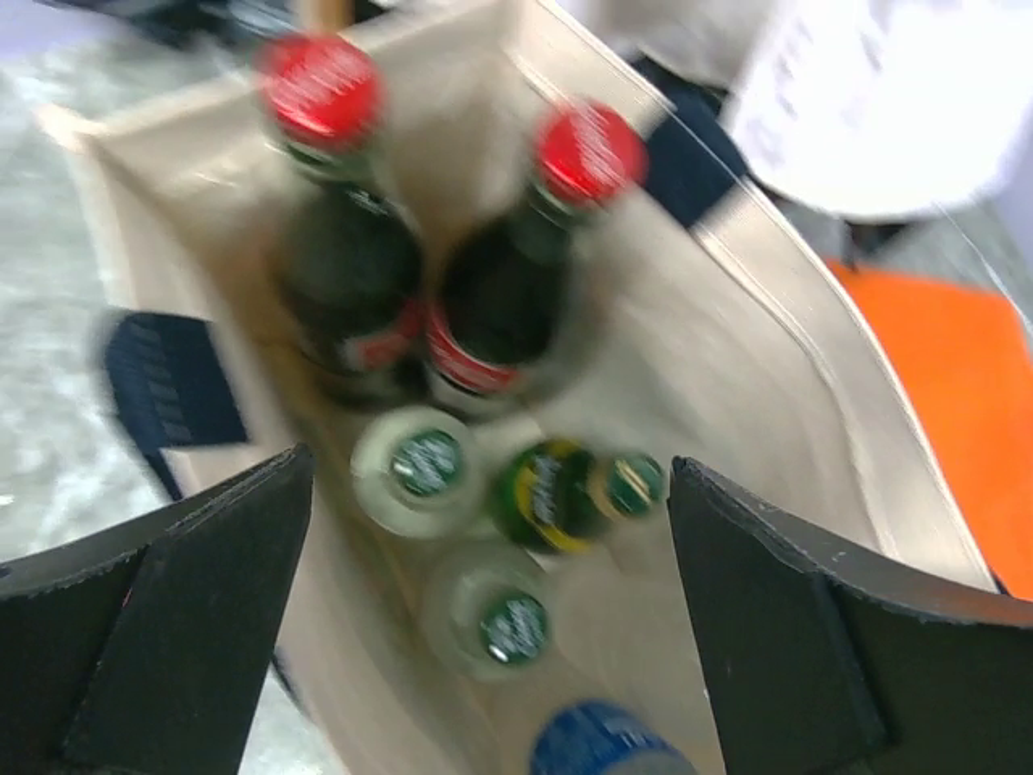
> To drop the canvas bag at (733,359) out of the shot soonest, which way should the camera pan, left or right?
left
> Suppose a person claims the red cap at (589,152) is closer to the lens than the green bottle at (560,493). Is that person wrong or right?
right
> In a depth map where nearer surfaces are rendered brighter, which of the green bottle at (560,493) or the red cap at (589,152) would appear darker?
the green bottle
